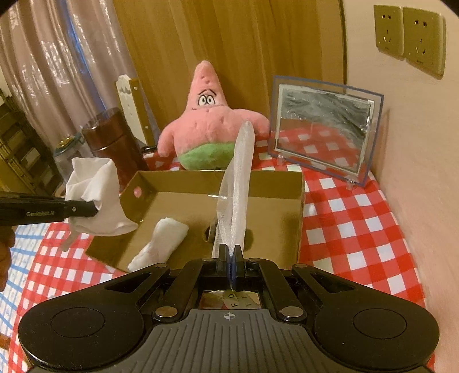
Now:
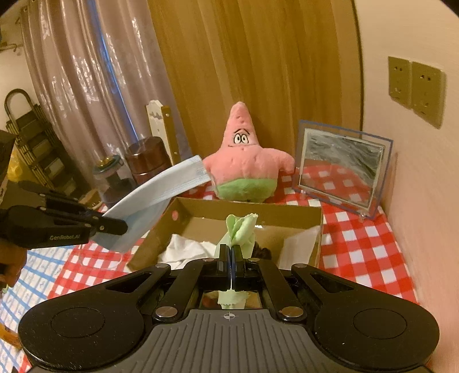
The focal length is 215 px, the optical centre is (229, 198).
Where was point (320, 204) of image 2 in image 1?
[300, 169]
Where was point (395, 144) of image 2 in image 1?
[386, 100]
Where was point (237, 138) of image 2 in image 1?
[202, 100]
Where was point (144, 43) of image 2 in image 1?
[112, 19]
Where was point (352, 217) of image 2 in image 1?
[338, 184]
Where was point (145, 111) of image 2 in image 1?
[115, 88]
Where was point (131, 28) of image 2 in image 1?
[98, 6]
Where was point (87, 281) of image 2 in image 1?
[55, 272]
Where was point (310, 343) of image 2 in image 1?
on the gripper
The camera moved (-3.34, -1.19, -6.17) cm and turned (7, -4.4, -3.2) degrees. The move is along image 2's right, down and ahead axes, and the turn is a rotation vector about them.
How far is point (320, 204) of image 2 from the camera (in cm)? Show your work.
Same point in image 1: (300, 169)
Lens distortion: too large to triangulate
Depth ≈ 47.8 cm
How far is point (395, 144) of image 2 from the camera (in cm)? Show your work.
Same point in image 1: (386, 100)
Lens distortion: too large to triangulate
Depth ≈ 33.6 cm
